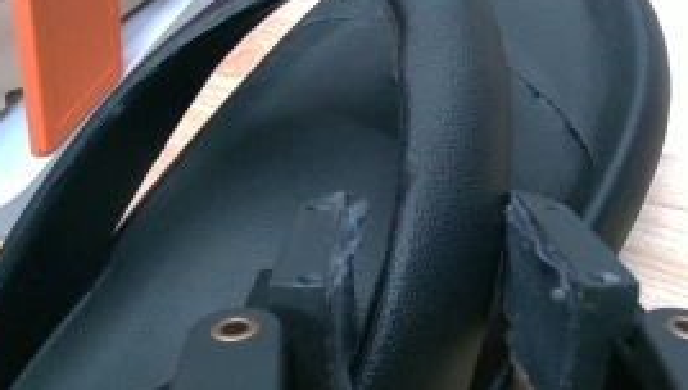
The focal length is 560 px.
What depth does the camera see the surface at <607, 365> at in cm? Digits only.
7.1
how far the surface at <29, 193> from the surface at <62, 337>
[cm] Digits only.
5.0
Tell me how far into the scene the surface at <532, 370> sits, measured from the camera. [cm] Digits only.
8.2
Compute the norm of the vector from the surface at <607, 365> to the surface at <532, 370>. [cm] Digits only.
1.3
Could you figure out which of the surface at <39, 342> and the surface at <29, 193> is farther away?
surface at <29, 193>
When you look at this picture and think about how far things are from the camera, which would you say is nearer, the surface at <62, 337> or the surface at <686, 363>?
surface at <686, 363>
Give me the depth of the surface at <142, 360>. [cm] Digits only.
13.6
